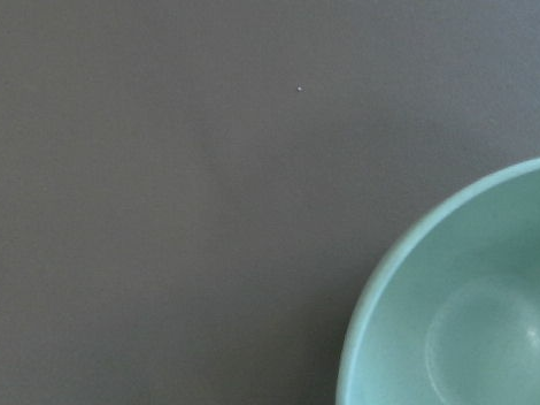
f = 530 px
Question: Estimate the camera's range to pixel <225, 20>. (in metres)
Answer: 0.187 m.

Question: Distance between pixel <359, 22> and pixel <18, 15> please
(in metres)
Answer: 0.118 m.

Question: I need to know which of pixel <272, 253> and pixel <473, 203> is farther from the camera.
Answer: Pixel <272, 253>.

Question: What is the distance between the camera and pixel <156, 130>? (in metres)
Answer: 0.188 m.

Question: Give the depth of pixel <359, 22> relative to the camera. (in metres)
Answer: 0.188 m.

Question: In three-dimensional space, how far apart are pixel <156, 130> and pixel <225, 20>? (in metres)
Answer: 0.046 m.

Question: I'd like the distance from the camera to pixel <18, 15>. (in metres)
Answer: 0.185 m.

